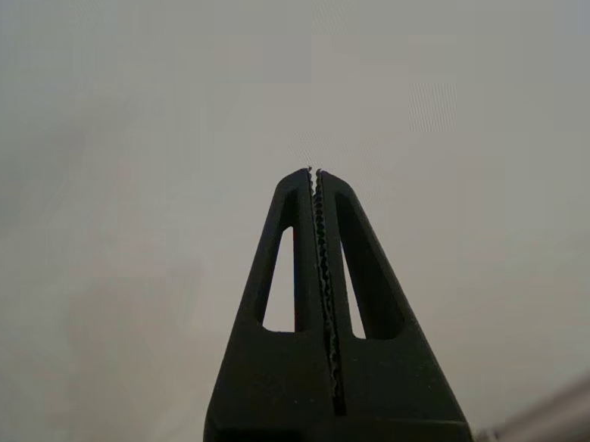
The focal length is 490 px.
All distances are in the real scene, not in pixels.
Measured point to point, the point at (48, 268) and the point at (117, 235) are 70 mm apart.
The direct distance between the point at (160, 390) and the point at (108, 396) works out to 66 mm.
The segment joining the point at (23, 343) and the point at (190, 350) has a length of 157 mm.
